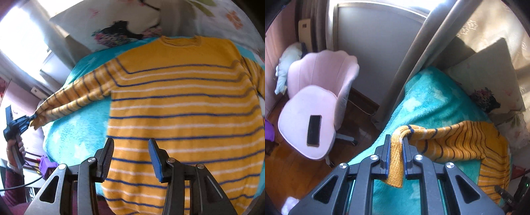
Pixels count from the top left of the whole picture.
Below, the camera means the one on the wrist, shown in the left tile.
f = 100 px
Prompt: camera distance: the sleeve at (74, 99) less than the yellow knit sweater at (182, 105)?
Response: no

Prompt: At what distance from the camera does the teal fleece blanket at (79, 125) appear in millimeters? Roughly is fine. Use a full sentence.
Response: The teal fleece blanket at (79, 125) has a depth from the camera of 251 mm.

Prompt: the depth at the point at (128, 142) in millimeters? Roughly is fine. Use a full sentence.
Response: The camera is separated from the point at (128, 142) by 177 mm.

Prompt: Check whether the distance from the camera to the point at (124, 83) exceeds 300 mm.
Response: no

